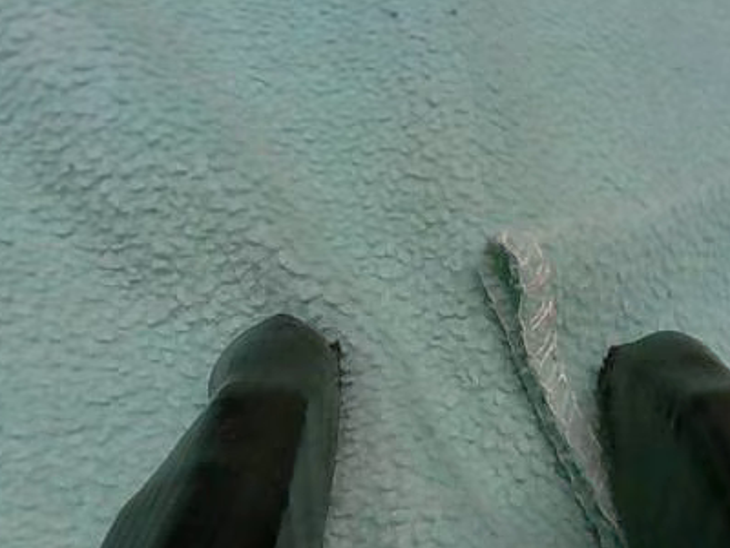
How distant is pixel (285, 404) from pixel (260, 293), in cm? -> About 3.1 centimeters
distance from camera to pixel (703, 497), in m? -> About 0.066 meters
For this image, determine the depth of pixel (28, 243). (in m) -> About 0.102 meters
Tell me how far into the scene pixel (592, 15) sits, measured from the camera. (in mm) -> About 139 millimeters
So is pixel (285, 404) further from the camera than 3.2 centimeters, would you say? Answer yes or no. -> Yes
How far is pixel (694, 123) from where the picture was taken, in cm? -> About 13.3 centimeters
